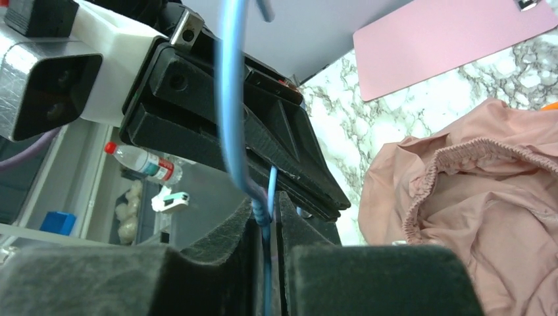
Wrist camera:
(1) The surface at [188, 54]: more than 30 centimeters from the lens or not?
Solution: No
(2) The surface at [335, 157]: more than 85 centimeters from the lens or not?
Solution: No
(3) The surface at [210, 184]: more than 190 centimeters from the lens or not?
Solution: No
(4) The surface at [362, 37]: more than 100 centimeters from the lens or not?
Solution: No
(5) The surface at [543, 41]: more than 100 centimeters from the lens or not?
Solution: No
